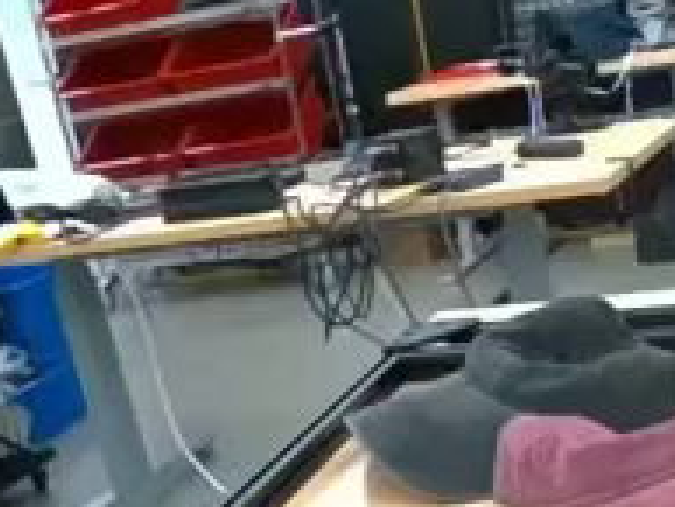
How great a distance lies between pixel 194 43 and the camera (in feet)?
14.739

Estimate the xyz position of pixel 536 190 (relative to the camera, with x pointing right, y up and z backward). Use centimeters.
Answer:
(36.3, 11.0, -204.3)

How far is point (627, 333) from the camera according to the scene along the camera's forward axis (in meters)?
0.779

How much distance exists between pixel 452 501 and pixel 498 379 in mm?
102

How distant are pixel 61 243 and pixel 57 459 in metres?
1.335

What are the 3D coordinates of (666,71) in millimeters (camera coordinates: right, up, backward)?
(1056, 576, -3619)

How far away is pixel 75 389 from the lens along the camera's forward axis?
3649mm

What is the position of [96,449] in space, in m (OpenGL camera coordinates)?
(-0.745, -0.622, -3.610)

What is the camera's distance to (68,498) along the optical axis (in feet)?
10.919

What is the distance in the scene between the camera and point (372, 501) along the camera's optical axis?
0.631 meters

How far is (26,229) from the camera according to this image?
2.693 metres

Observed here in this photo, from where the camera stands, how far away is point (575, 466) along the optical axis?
0.516 m

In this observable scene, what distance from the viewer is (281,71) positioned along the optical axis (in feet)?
14.542

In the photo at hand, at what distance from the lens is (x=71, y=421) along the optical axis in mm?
3667
